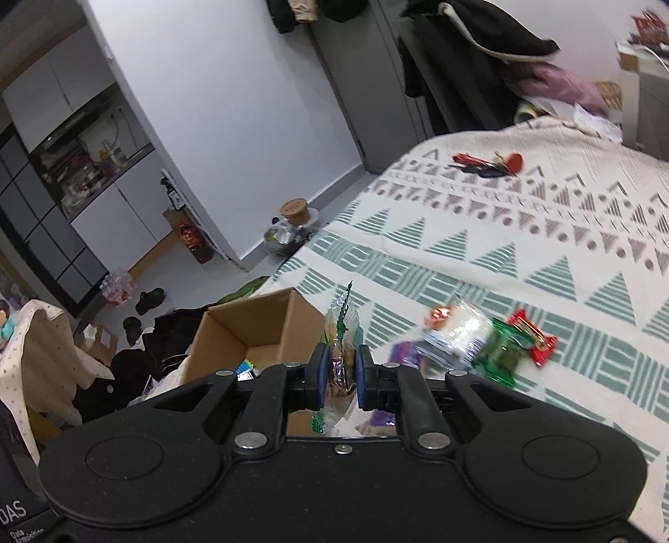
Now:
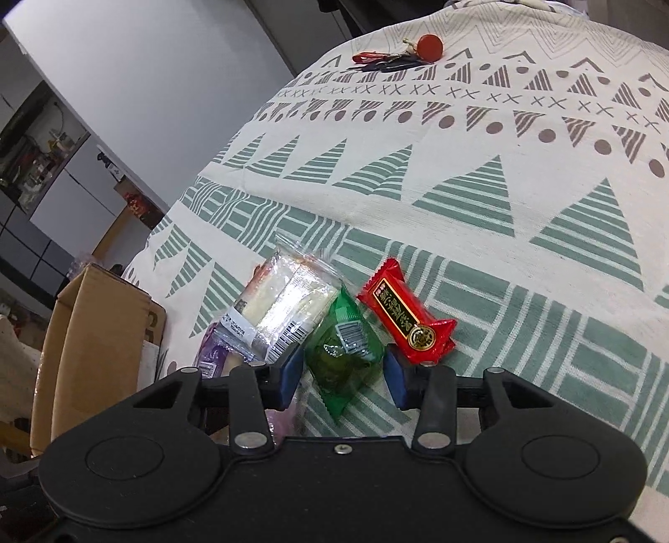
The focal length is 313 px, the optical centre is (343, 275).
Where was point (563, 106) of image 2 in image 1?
[601, 224]
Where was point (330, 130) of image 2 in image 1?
[452, 220]
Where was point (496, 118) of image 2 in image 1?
[563, 230]
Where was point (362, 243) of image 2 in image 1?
[496, 300]
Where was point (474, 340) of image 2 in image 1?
[561, 348]
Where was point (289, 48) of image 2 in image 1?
[355, 114]
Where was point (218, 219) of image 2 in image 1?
[366, 271]
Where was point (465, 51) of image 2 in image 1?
[538, 168]
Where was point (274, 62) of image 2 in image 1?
[340, 125]
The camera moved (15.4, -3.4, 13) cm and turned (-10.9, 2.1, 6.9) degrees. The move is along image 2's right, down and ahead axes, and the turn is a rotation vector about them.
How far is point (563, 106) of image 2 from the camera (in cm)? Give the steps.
Same point in image 1: (601, 224)
Lens distortion: too large to triangulate
Estimated depth ≈ 18.7 cm
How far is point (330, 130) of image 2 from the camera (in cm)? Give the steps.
Same point in image 1: (452, 220)
Lens distortion: too large to triangulate
Estimated depth ≈ 32.0 cm
